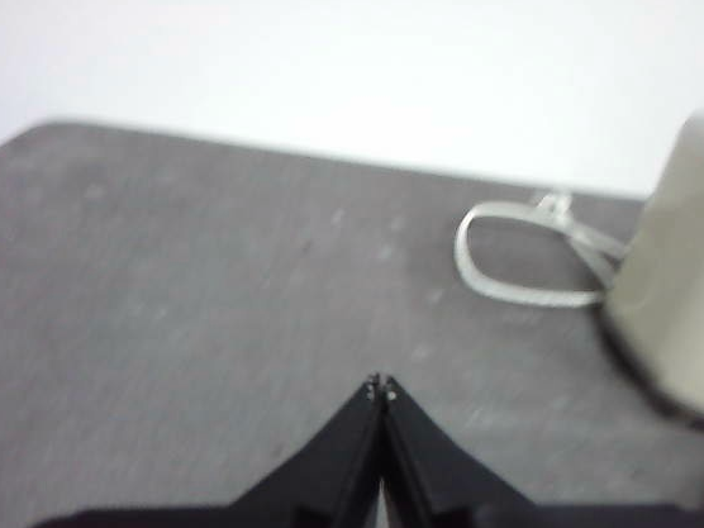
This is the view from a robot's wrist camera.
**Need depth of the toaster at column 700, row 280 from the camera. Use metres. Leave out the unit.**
0.361

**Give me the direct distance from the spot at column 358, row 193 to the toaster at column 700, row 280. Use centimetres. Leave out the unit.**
41.4

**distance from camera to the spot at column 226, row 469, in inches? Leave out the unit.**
12.3

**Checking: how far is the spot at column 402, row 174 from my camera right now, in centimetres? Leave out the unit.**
78.7

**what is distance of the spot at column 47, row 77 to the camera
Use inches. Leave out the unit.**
29.3

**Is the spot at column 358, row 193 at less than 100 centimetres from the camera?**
yes

